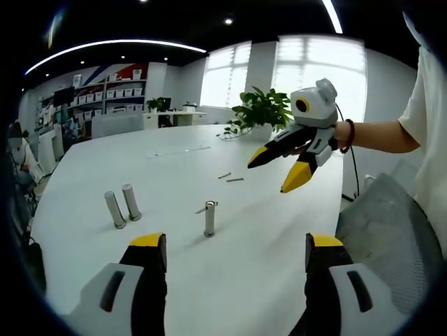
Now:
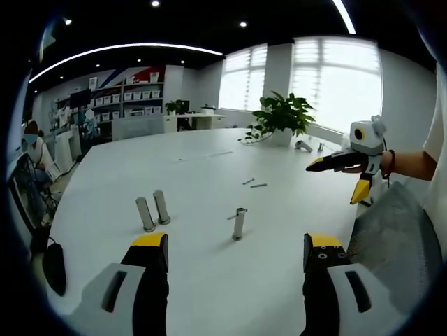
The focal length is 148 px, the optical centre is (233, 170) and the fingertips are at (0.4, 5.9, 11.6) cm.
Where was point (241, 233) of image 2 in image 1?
[213, 229]
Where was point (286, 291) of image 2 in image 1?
[269, 290]
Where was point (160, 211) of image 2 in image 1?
[130, 207]
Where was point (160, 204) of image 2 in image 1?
[129, 199]
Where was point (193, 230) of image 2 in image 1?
[164, 226]
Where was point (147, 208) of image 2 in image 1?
[116, 203]
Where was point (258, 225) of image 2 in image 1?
[232, 221]
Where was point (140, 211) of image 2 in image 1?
[109, 207]
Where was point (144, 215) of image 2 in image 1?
[113, 211]
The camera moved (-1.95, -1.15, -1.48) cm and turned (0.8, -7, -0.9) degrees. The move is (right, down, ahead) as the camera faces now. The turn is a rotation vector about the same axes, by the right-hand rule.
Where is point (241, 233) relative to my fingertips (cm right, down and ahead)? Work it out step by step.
In image 1: (213, 229)
Lens distortion: too large to triangulate
Estimated depth ≈ 23.6 cm
Right of the camera ≈ 1.3 cm
Down from the camera ≈ 10.7 cm
From the fingertips = (right, down, depth) − fingertips = (1.3, 10.7, 23.6) − (0.4, 5.9, 11.6) = (0.9, 4.8, 12.0) cm
Between the fingers? no
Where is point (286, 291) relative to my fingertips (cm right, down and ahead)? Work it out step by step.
In image 1: (269, 290)
Lens distortion: too large to triangulate
Estimated depth ≈ 14.5 cm
Right of the camera ≈ 7.4 cm
Down from the camera ≈ 16.8 cm
From the fingertips = (right, down, depth) − fingertips = (7.4, 16.8, 14.5) − (0.4, 5.9, 11.6) = (7.0, 10.9, 2.9) cm
Between the fingers? no
